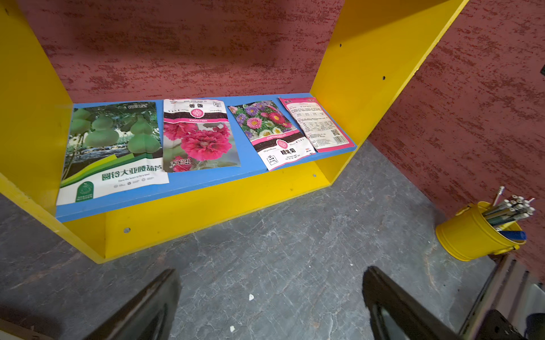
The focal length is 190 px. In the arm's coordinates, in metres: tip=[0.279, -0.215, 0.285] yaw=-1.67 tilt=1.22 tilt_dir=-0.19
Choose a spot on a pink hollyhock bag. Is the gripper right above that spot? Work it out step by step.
Pink hollyhock bag: pixel (197, 138)
Spot straight below the gripper: (229, 330)
Error right in the image ~ -0.096 m
Error up in the image ~ 0.225 m
Image right, in the arm's axes = (cos(yaw), sin(yaw)) = (cos(-1.67), sin(-1.67)) = (-0.099, -0.995)
Image up, in the arm's axes = (-sin(yaw), cos(yaw)) = (0.995, -0.099)
Move = error right * image right + error up * image up = -0.096 * (-0.099, -0.995) + 0.225 * (0.995, -0.099) = (0.233, 0.073) m
Goal = tip + move = (0.279, -0.215) + (0.233, 0.073) = (0.512, -0.142) m
Distance to move = sqrt(0.233**2 + 0.073**2) = 0.244 m
Lined up (within 0.02 m)? 0.244 >= 0.02, so no
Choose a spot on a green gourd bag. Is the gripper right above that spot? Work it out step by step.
Green gourd bag: pixel (112, 147)
Spot straight below the gripper: (229, 330)
Error right in the image ~ -0.201 m
Error up in the image ~ 0.178 m
Image right, in the arm's axes = (cos(yaw), sin(yaw)) = (cos(-1.67), sin(-1.67)) = (-0.099, -0.995)
Image up, in the arm's axes = (-sin(yaw), cos(yaw)) = (0.995, -0.099)
Move = error right * image right + error up * image up = -0.201 * (-0.099, -0.995) + 0.178 * (0.995, -0.099) = (0.197, 0.182) m
Goal = tip + move = (0.279, -0.215) + (0.197, 0.182) = (0.476, -0.033) m
Distance to move = sqrt(0.197**2 + 0.182**2) = 0.268 m
Lined up (within 0.02 m)? 0.268 >= 0.02, so no
